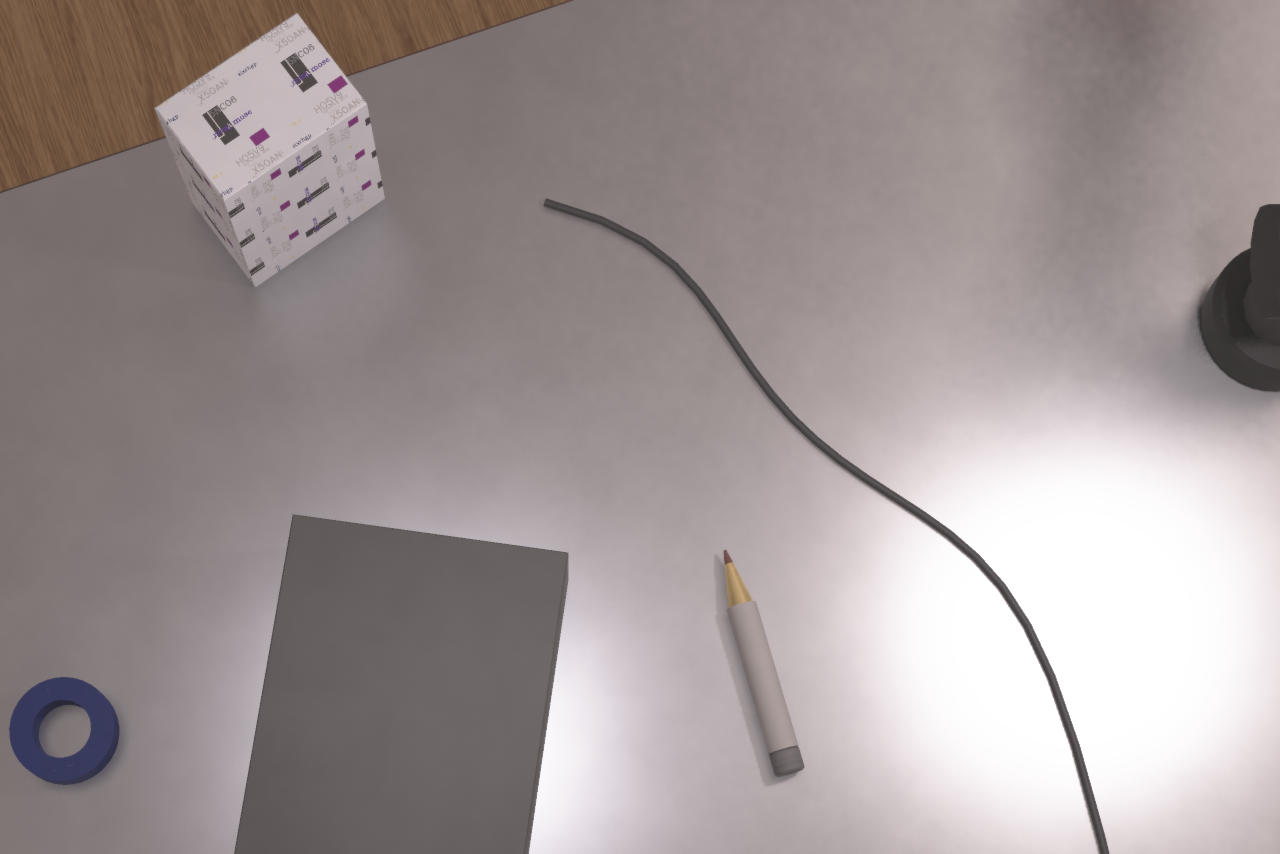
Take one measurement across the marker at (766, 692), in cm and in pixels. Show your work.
Physical size ~ 13.2 cm
Edges: (724, 550), (790, 773)
Size in pixels = sqrt((790 - 724)**2 + (773 - 550)**2) = 233 px
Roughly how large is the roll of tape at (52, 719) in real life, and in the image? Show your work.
Physical size ~ 6.1 cm
Edges: (26, 693), (102, 769)
Size in pixels = sqrt((102 - 26)**2 + (769 - 693)**2) = 107 px
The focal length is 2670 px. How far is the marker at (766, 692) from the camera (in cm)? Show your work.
Distance from the camera = focal length * physical size / size in pixels = 2670 * 13.2 / 233 = 151.3 cm
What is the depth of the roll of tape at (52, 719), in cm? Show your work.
Distance from the camera = focal length * physical size / size in pixels = 2670 * 6.1 / 107 = 152.2 cm
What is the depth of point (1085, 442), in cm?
155.2
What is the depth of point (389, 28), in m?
2.483
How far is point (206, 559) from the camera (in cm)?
152.0
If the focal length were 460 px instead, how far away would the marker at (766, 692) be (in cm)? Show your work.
Distance from the camera = focal length * physical size / size in pixels = 460 * 13.2 / 233 = 26.1 cm
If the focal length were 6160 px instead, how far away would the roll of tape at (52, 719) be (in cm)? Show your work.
Distance from the camera = focal length * physical size / size in pixels = 6160 * 6.1 / 107 = 351.2 cm
